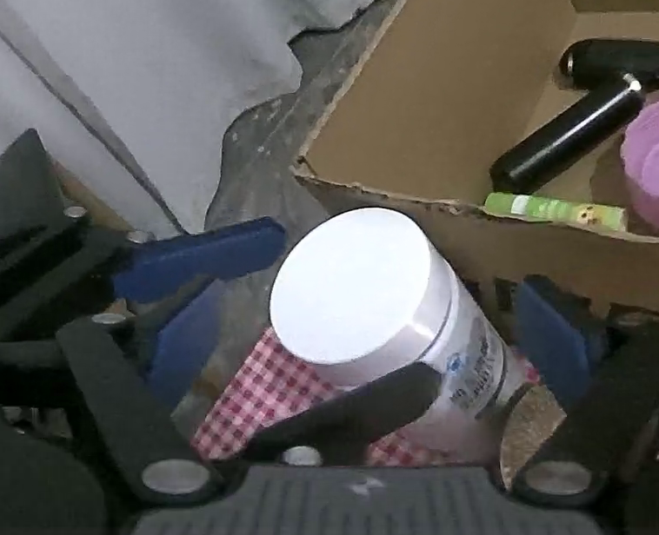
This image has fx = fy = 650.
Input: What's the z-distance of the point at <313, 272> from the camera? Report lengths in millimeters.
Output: 195 mm or so.
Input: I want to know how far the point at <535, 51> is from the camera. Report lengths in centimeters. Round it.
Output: Somewhere near 32 cm.
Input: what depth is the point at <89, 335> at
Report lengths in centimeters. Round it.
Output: It's 9 cm away.
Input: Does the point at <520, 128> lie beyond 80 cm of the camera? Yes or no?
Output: No
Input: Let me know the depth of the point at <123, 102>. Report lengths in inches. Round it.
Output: Depth: 42 in.
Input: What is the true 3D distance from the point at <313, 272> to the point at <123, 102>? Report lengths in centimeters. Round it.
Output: Roughly 97 cm.
